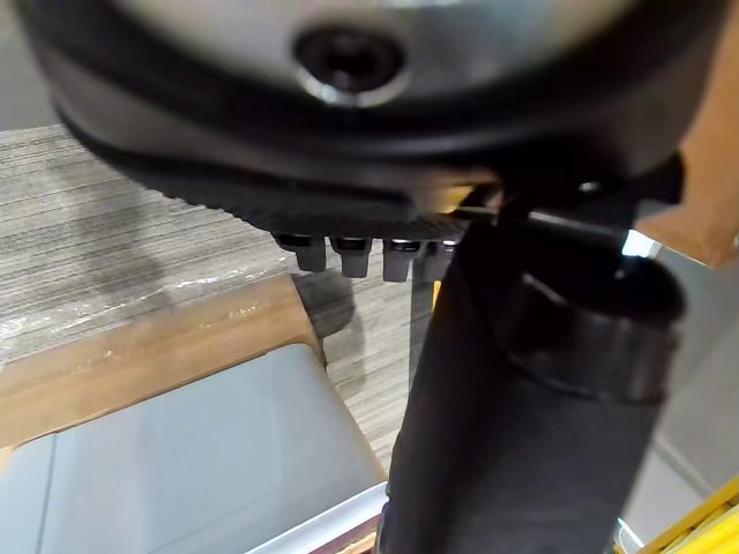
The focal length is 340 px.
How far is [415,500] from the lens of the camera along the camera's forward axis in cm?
6.4

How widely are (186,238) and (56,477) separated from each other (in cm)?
42.3

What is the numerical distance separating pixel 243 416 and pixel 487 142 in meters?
0.576

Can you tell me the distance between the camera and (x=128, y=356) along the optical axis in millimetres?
658

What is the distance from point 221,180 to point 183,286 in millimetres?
758

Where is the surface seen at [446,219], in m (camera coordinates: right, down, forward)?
(0.013, -0.017, 0.075)

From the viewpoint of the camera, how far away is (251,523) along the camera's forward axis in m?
0.411

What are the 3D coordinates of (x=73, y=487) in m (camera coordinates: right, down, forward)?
(-0.447, 0.273, 0.490)

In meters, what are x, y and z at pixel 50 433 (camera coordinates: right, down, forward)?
(-0.560, 0.227, 0.571)

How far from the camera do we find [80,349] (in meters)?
0.677

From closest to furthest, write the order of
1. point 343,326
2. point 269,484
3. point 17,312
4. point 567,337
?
1. point 567,337
2. point 269,484
3. point 17,312
4. point 343,326

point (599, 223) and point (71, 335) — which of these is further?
point (71, 335)

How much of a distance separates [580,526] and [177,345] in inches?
29.27

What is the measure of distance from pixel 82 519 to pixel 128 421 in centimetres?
14.7

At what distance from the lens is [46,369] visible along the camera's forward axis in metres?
0.659

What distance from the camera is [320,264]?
5.97 inches

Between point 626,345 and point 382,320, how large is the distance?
1055 millimetres

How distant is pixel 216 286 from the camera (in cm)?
74.0

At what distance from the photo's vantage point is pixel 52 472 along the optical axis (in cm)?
51.4

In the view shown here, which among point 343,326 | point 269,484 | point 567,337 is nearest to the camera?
point 567,337

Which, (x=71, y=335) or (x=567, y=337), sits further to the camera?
(x=71, y=335)

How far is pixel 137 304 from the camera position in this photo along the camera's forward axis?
68.6 cm
